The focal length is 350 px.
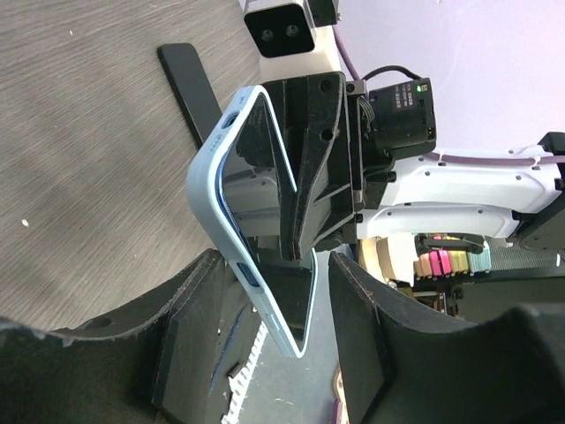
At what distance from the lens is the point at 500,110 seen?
0.649m

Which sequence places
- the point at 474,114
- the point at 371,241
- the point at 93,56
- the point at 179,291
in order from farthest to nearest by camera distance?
1. the point at 371,241
2. the point at 474,114
3. the point at 93,56
4. the point at 179,291

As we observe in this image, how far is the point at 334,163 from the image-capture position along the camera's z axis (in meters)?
0.240

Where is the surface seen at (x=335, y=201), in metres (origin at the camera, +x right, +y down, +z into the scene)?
(0.038, -0.009, 0.248)

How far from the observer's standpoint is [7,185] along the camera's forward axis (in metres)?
0.236

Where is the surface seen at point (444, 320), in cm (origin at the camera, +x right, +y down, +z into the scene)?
(3.4, 2.2, 7.2)

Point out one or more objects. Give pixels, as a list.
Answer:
- phone (252, 203)

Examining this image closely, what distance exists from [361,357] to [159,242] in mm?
299

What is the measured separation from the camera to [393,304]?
85mm

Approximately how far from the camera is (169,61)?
39.5 centimetres

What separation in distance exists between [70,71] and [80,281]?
0.581ft

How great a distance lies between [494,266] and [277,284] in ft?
15.947

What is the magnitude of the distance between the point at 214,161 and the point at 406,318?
7.6cm

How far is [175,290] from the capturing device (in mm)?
95

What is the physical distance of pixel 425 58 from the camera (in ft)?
2.032

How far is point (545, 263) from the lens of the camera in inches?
163.11

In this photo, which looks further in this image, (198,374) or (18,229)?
(18,229)

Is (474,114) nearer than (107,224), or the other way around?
(107,224)
